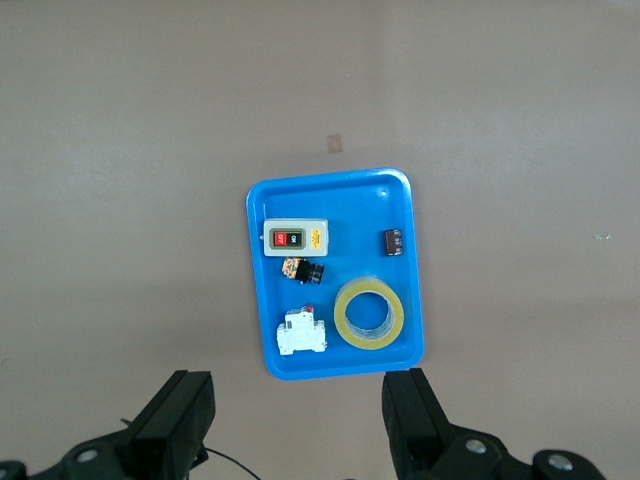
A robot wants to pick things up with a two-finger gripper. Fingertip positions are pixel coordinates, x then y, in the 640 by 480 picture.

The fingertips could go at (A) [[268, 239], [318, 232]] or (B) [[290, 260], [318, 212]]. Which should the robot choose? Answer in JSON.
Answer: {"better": "B", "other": "too_narrow"}

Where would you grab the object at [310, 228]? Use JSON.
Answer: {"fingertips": [[297, 212], [297, 259]]}

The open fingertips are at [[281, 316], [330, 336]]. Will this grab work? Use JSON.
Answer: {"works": true}

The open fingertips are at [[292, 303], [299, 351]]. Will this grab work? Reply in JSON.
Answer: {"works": true}

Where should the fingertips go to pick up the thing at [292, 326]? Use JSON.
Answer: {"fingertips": [[275, 328], [328, 324]]}

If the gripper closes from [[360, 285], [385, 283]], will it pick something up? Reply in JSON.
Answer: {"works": false, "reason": "too_narrow"}

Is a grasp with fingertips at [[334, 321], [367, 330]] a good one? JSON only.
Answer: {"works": false, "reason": "finger_hits_object"}

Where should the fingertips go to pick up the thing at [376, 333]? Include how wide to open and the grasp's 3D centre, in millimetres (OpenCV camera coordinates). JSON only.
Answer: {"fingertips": [[330, 324], [353, 316]], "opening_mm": 40, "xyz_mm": [32, 128, 649]}

